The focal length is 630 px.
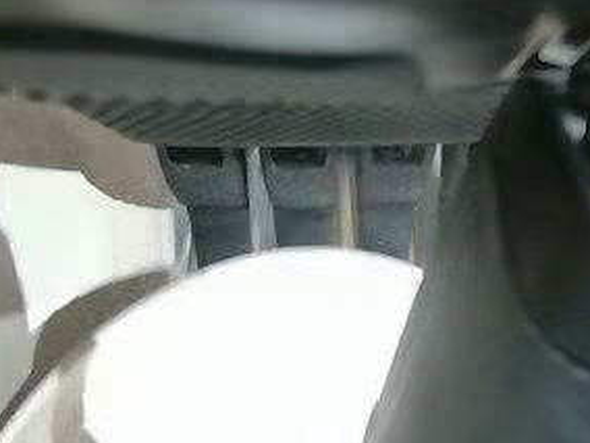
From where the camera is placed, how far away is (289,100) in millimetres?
70

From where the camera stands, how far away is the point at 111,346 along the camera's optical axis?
15.5 cm

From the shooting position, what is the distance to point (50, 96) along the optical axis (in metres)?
0.071

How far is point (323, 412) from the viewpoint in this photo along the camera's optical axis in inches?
7.08

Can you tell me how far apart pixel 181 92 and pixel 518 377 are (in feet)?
0.139

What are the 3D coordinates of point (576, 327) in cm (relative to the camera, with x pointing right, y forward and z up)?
(2.3, 4.9, -0.9)

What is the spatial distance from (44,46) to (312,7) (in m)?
0.023

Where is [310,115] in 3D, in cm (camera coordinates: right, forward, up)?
(0.2, 7.6, 1.2)

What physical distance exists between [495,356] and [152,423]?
0.127 metres

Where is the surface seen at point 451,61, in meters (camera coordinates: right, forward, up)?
(0.014, 0.057, 0.014)

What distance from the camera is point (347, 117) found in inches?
3.03

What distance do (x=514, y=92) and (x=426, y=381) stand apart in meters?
0.029

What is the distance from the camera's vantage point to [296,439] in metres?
0.178

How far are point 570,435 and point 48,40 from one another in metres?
0.056

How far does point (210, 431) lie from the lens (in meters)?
0.169

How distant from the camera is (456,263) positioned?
0.192 ft

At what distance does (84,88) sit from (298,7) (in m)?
0.026

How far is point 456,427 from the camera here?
0.194ft
